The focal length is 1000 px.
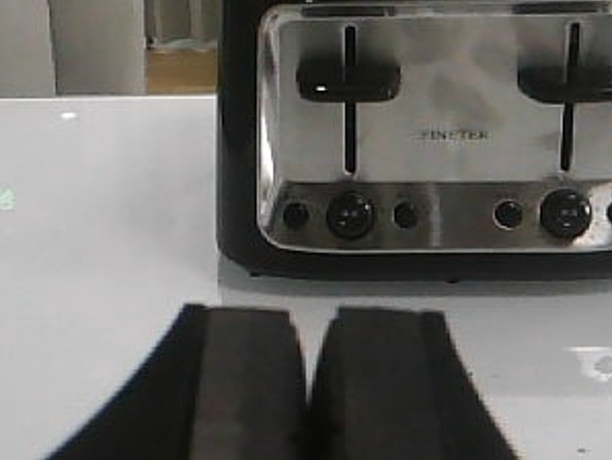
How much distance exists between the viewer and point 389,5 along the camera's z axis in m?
0.505

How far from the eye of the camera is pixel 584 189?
1.783 feet

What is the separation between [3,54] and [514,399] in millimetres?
1285

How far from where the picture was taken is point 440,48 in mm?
516

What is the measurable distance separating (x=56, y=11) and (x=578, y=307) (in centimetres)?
125.5

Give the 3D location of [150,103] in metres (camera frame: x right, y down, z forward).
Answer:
(-0.141, -0.115, 0.909)

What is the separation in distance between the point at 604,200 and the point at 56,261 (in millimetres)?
323

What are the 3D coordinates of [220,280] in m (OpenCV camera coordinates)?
(-0.049, 0.029, 0.589)

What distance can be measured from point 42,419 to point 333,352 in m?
0.387

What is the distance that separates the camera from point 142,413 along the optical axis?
95 mm

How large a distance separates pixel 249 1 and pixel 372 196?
4.93 inches

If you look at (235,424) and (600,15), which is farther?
(600,15)

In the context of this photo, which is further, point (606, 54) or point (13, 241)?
point (13, 241)

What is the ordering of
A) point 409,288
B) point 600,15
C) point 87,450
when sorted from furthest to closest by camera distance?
point 409,288 → point 600,15 → point 87,450

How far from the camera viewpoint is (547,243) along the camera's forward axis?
54.6cm

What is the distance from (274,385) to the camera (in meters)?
0.101

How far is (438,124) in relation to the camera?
1.756 feet

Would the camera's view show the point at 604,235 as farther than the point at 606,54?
Yes

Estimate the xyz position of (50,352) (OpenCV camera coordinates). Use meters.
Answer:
(-0.130, 0.062, 0.521)

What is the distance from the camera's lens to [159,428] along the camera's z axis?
0.092 meters

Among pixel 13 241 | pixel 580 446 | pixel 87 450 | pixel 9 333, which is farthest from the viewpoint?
pixel 13 241

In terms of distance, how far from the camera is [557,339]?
520mm

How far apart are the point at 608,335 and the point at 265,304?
0.181 m
